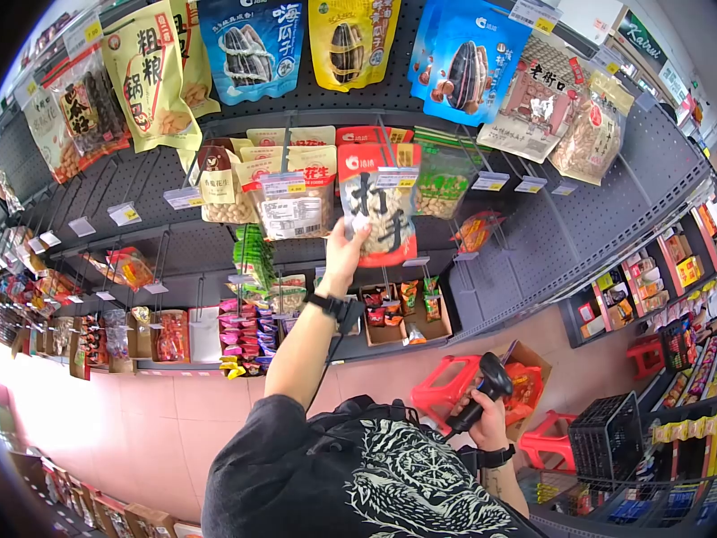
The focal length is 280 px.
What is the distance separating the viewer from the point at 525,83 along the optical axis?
1.018 feet

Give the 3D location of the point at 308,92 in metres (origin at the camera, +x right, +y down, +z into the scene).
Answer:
(-0.101, -0.326, 0.432)

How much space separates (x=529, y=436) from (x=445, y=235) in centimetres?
150.5

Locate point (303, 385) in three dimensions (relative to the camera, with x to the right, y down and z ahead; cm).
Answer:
(-9.4, 19.1, 42.0)

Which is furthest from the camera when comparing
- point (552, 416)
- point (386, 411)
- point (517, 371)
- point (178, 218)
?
point (552, 416)

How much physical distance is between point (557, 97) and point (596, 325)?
200.3 centimetres

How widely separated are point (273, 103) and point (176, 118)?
20.9 cm

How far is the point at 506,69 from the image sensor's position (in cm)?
28.5

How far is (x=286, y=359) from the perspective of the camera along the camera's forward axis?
42.4 cm

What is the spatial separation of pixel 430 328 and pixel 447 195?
0.995 meters

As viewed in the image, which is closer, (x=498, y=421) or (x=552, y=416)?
(x=498, y=421)

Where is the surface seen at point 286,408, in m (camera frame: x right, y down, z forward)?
(-0.107, 0.200, 0.351)

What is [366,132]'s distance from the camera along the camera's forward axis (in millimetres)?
507

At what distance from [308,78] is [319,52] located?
4.83 inches

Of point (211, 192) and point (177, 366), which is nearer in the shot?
point (211, 192)

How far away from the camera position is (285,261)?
3.142 ft

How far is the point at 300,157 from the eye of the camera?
0.426 meters

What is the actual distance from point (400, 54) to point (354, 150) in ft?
0.676

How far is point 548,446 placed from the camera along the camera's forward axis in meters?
1.087

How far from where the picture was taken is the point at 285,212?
513 millimetres

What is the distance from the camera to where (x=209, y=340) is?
3.923 ft

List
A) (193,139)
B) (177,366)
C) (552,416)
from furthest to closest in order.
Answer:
1. (552,416)
2. (177,366)
3. (193,139)
